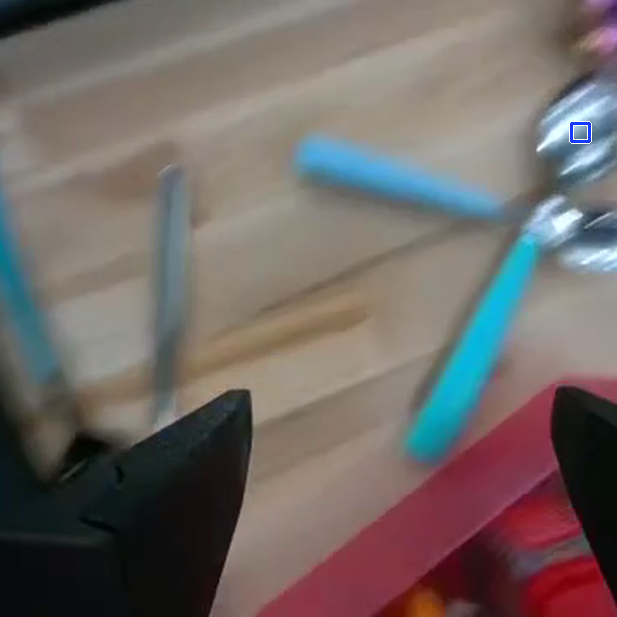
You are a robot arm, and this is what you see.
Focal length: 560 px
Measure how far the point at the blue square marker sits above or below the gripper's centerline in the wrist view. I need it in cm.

up: 4.7 centimeters

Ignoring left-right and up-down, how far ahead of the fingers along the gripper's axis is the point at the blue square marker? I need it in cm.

16.1 centimeters

